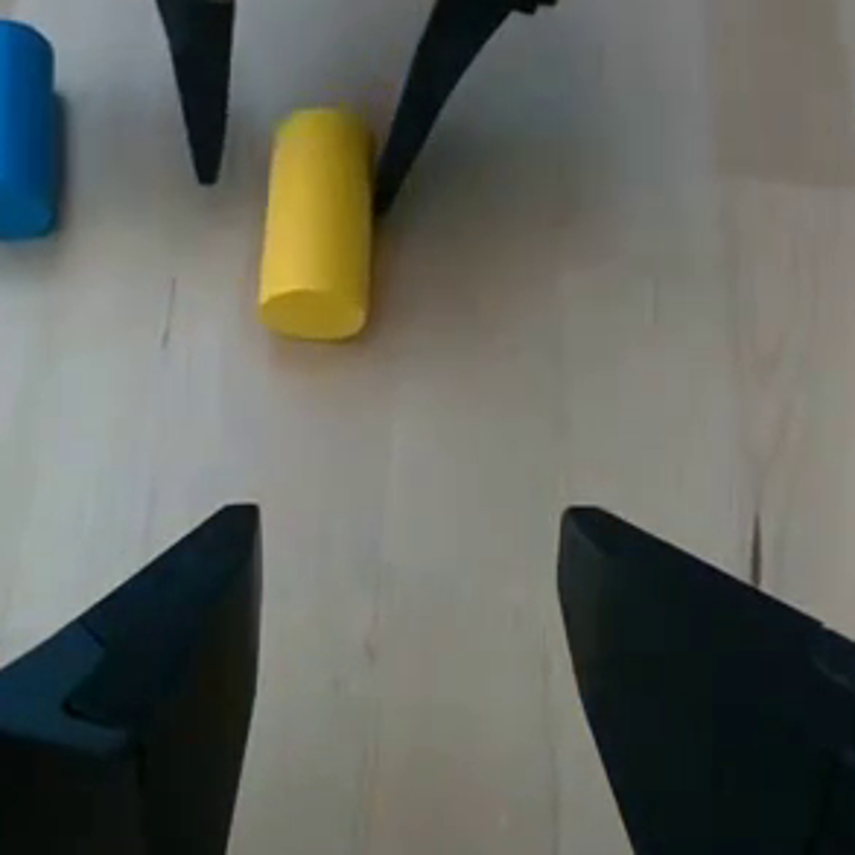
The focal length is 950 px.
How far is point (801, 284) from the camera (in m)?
0.277
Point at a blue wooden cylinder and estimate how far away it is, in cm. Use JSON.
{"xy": [4, 126], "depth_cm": 26.7}
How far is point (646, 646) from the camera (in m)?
0.082
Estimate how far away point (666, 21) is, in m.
0.317
